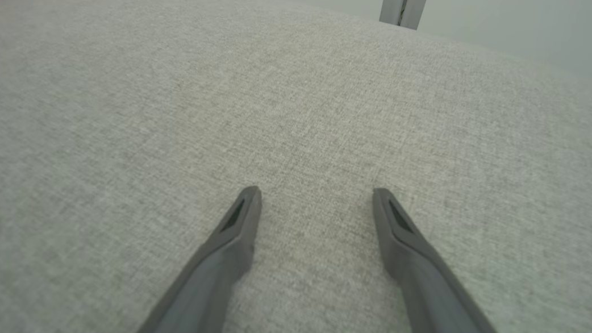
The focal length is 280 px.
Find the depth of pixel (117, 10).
approximately 23.6 centimetres
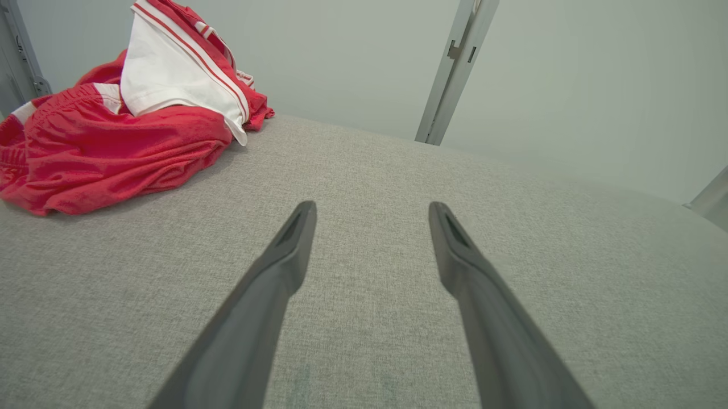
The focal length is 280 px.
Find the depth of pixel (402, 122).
approximately 73.5 centimetres
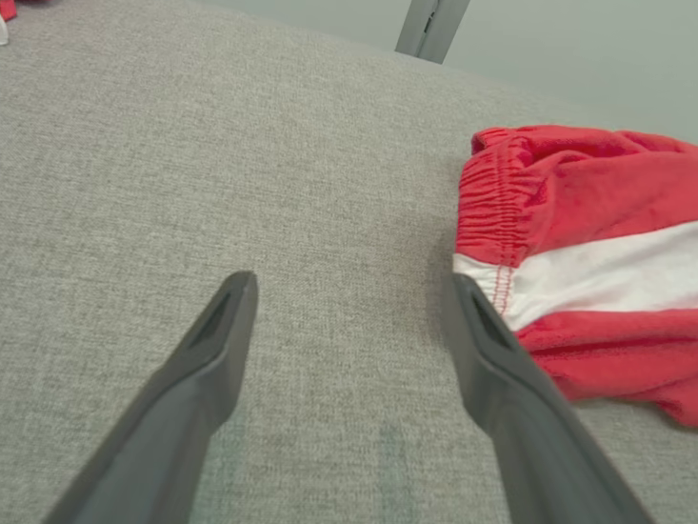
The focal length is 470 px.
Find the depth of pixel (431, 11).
approximately 63.4 centimetres
